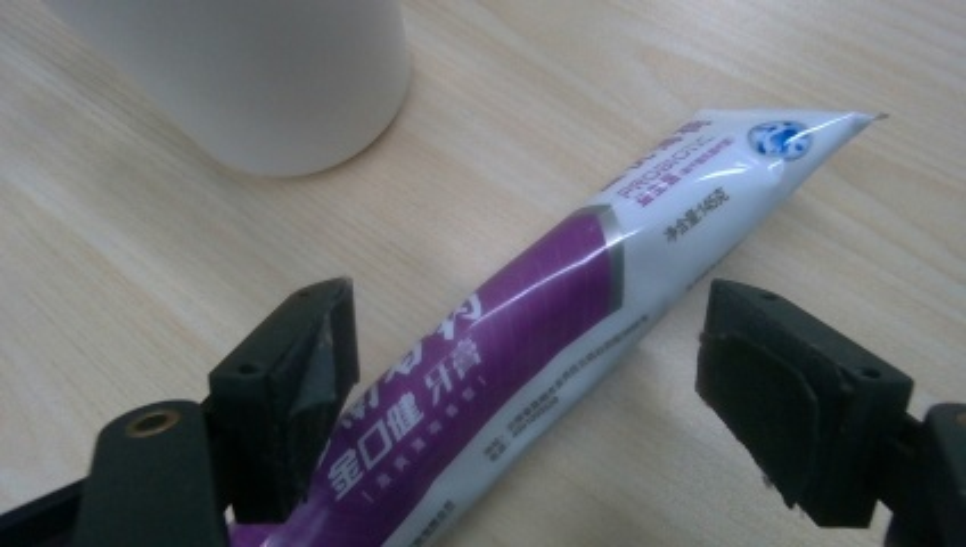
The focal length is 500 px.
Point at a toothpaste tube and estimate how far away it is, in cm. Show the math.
Position in the image: (531, 340)
Edges: (497, 273), (598, 378)
Span in pixels = √((598 − 497)² + (378 − 273)²) = 146 px
Physical span ≈ 3.3 cm
Distance from the camera = focal length × physical span ÷ span in pixels = 500 × 3.3 ÷ 146 = 11.3 cm
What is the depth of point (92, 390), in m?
0.131
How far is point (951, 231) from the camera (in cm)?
13.3
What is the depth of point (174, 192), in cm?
14.8
